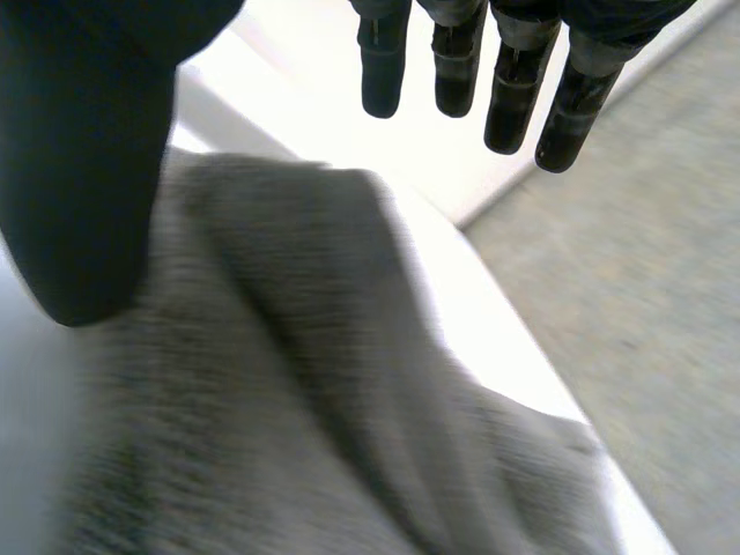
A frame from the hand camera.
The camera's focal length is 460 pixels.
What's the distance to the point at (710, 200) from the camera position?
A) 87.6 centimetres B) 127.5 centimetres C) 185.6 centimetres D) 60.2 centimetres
D)
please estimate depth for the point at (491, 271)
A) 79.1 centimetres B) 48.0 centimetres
A)
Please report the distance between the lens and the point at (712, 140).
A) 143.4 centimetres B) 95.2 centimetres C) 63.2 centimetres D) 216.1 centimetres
C)
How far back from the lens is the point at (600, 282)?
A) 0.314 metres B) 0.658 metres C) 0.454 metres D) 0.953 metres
B)
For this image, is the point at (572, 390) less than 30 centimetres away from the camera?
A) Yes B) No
B)
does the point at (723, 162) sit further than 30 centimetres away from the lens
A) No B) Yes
B)
